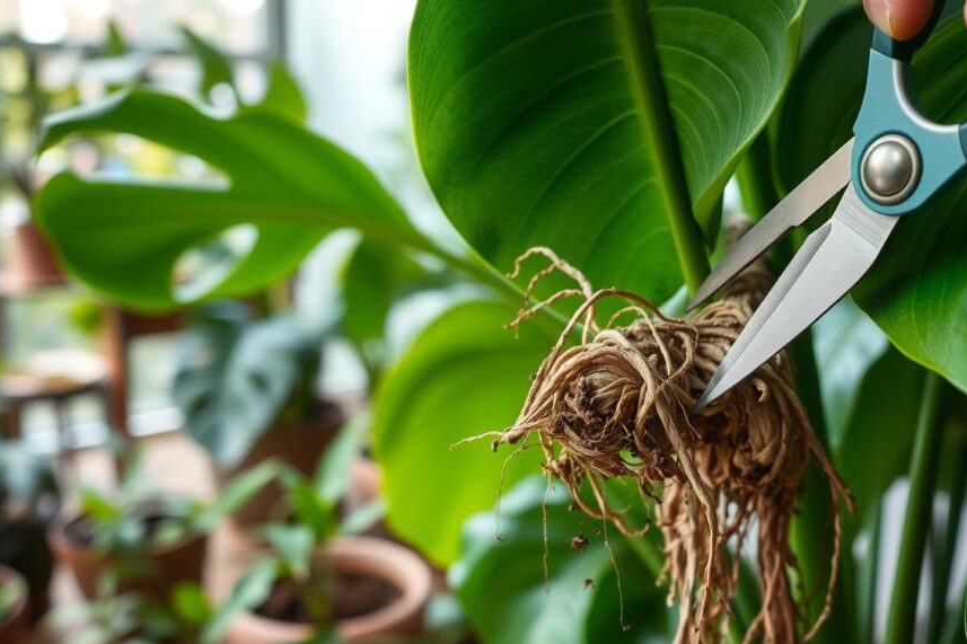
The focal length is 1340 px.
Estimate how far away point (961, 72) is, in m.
0.31
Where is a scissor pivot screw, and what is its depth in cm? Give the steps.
Position in the image: (890, 169)
Endpoints: (882, 203), (898, 135)
Size in pixels = √((898 - 882)² + (203 - 135)²) = 70 px
Physical size ≈ 1.4 cm
Depth = focal length · physical size / size in pixels = 1340 · 1.4 / 70 = 26.8 cm
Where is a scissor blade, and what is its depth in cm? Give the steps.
Position in the image: (806, 288)
Endpoints: (697, 411), (873, 211)
Size in pixels = √((873 - 697)² + (411 - 211)²) = 266 px
Physical size ≈ 5.6 cm
Depth = focal length · physical size / size in pixels = 1340 · 5.6 / 266 = 28.2 cm
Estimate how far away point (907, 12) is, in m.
0.27
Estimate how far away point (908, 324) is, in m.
0.28
